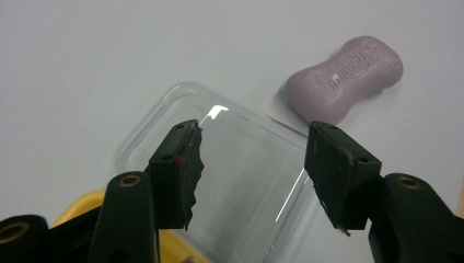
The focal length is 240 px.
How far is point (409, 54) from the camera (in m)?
0.21
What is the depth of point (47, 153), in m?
0.19
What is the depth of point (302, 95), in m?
0.17
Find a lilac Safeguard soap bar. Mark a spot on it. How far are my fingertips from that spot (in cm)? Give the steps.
Where the fingertips would meet: pixel (252, 147), depth ≈ 11.4 cm
Lilac Safeguard soap bar: pixel (329, 86), depth ≈ 16.7 cm
Forward = object depth − fingertip depth = 16.7 − 11.4 = 5.3 cm
Right of the fingertips ≈ 5.9 cm
Down from the fingertips ≈ -4.0 cm
Total distance = √(forward² + right² + down²) = √(5.3² + 5.9² + (-4.0)²) = 8.9 cm
